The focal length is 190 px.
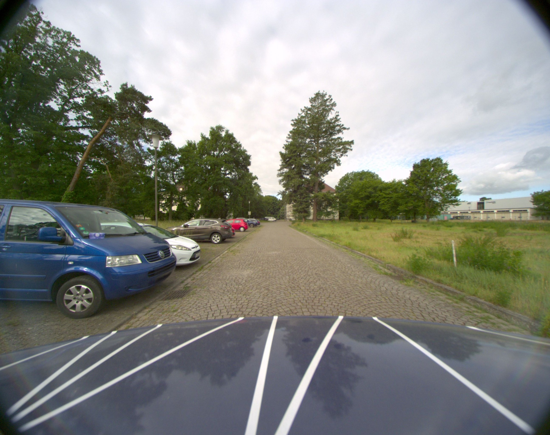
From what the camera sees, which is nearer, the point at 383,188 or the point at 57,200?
the point at 57,200

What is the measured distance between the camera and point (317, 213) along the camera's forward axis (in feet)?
144

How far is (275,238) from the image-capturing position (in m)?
15.0

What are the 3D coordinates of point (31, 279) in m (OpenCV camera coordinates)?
(-3.79, 0.93, 2.99)

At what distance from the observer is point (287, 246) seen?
36.6ft

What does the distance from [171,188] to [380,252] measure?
3617 cm

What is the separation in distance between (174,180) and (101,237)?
139ft

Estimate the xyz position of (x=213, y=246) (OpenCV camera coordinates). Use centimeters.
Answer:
(-388, 164, 1197)

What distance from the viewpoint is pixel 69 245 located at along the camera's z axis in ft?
10.1

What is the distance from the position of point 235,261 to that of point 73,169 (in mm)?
30988

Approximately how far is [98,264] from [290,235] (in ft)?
50.9

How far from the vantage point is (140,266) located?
350 centimetres

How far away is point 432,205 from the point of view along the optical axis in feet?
109

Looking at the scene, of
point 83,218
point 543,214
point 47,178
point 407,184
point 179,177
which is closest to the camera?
point 83,218

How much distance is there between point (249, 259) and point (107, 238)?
4.95 meters

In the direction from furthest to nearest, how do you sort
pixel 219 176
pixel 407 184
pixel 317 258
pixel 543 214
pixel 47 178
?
pixel 543 214
pixel 219 176
pixel 407 184
pixel 47 178
pixel 317 258

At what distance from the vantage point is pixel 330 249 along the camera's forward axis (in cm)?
1063

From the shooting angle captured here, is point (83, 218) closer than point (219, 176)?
Yes

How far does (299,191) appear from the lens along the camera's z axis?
4335 cm

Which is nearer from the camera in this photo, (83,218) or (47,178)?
(83,218)

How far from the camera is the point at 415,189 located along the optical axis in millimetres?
31217

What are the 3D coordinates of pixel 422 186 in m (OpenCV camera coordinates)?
(23.65, -5.39, 31.20)

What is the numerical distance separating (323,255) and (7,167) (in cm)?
3969
